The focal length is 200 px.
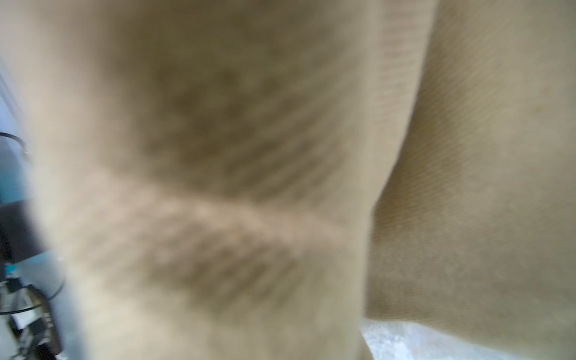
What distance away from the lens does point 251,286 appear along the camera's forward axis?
56mm

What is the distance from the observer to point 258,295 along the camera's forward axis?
0.057 m

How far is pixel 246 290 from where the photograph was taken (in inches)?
2.21

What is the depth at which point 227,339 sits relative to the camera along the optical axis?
5.5 cm

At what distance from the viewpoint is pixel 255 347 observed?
5.7 cm

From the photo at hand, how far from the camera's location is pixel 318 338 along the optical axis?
2.51 inches
